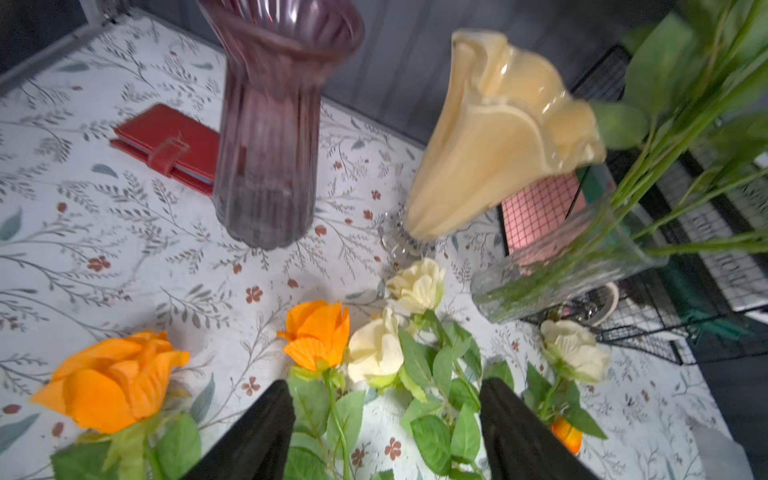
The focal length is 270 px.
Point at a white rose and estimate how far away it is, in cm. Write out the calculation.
Position in the image: (569, 339)
Edges: (565, 362), (588, 330)
Size in pixels = √((588 − 565)² + (362 − 330)²) = 39 px
Actual size ≈ 5.3 cm
Distance = focal length × actual size / size in pixels = 270 × 5.3 / 39 = 36.7 cm
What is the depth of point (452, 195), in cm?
26.0
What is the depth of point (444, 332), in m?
0.306
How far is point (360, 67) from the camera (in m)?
0.448
